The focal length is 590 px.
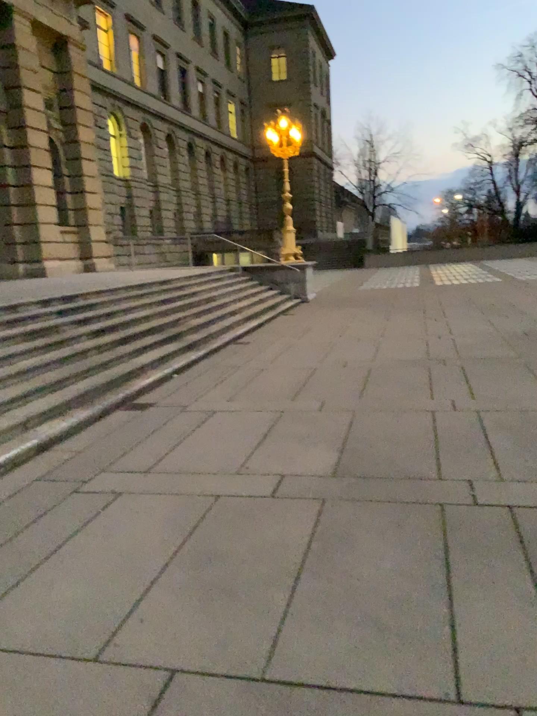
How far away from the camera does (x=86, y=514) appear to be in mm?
3959

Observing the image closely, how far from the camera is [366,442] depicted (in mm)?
4992

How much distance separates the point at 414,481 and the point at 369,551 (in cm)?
101

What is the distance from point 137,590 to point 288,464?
6.04 feet

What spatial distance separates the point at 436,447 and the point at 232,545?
2055mm

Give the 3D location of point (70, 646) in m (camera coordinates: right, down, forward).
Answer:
(-0.86, 1.30, 2.61)

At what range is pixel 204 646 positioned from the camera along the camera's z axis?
255 cm

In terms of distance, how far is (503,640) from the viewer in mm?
2465

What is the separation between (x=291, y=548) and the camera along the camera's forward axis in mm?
3338

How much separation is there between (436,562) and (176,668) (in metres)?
1.43

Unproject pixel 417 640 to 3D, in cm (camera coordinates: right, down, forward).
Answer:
(63, 122, 249)

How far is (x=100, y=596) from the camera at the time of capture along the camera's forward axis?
9.81 feet

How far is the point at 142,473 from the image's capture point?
15.1ft

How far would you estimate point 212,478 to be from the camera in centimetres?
444

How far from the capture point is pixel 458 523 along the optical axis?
11.5ft

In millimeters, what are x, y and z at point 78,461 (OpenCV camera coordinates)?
(-1557, 918, 4902)
